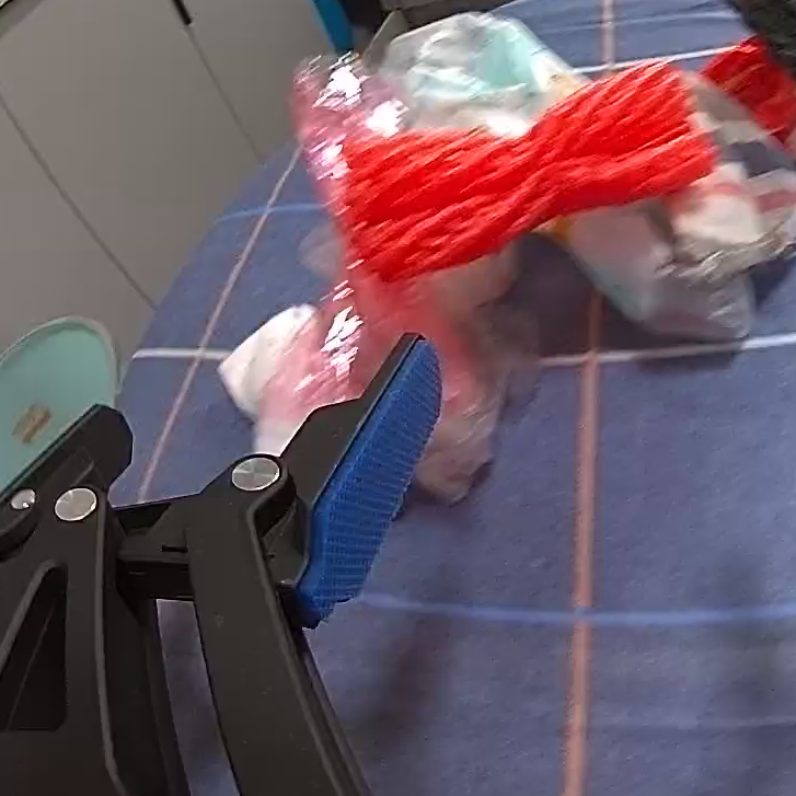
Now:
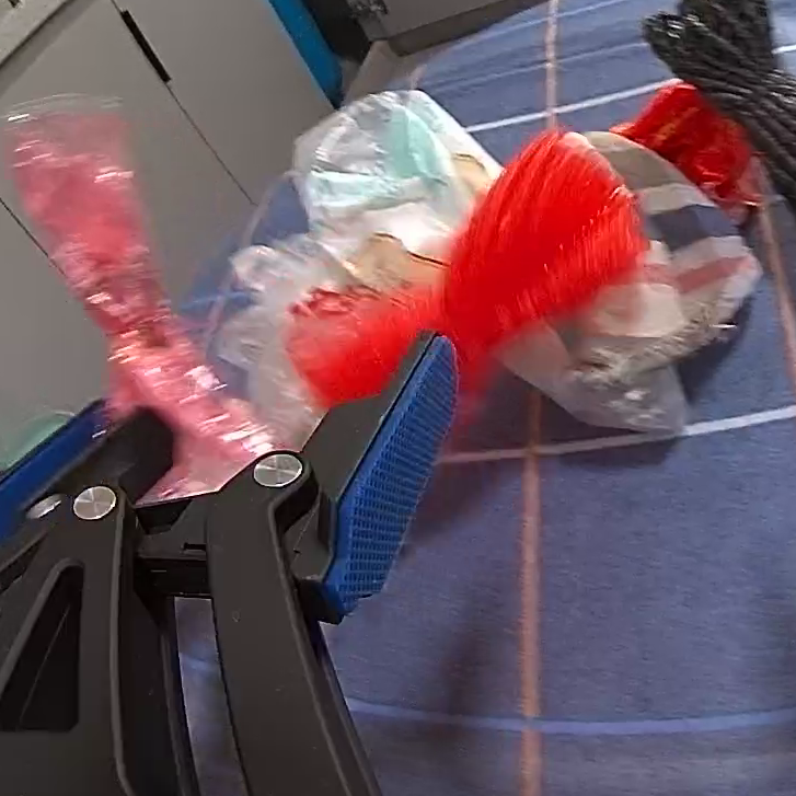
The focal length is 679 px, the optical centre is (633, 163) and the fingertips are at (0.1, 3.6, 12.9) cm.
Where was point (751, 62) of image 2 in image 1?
out of view
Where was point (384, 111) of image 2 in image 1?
[482, 29]
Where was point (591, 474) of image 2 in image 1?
[650, 379]
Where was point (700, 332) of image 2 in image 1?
[771, 245]
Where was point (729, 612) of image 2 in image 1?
[782, 507]
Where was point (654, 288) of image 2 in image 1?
[732, 201]
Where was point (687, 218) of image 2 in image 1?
[758, 149]
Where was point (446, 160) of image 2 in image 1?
[543, 77]
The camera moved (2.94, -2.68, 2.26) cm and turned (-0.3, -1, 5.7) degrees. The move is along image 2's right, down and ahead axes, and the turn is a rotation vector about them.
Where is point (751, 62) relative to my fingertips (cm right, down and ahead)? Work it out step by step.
Match in image 1: out of view, so can't triangulate
Estimated depth: about 22.8 cm
Right of the camera = (x - centre x) * depth / focal length = (751 - 633) * 22.8 / 679 = 4.0 cm
Down from the camera = (y - centre y) * depth / focal length = (62 - 163) * 22.8 / 679 = -3.4 cm
From the fingertips = (right, down, depth) - fingertips = (4.0, -3.4, 22.8) - (0.1, 3.6, 12.9) = (3.9, -7.0, 9.9) cm
Would closing now pinch that exact spot? no
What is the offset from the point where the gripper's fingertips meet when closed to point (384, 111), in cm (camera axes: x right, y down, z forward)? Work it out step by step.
Match in image 1: (482, 29)
Lens distortion: small
With the camera's turn undone = (482, 29) rotated by (0.3, 1, -5.7) degrees = (482, 41)
Parallax in x = 482 - 384 = 98 px
Pixels from centre = 482 - 633 = -151 px
Depth = (focal length * move right - pixels from centre * move ahead) / parallax = (679 * 2.94 - (-151) * 2.26) / 98 = (1996.26 - (-341.26)) / 98 = 2337.52 / 98 = 23.9 cm
Right of the camera: about -9.2 cm
Down from the camera: about -1.9 cm
From the fingertips = (right, down, depth) - fingertips = (-9.2, -1.9, 23.9) - (0.1, 3.6, 12.9) = (-9.3, -5.5, 11.0) cm
Would closing now pinch that exact spot? no
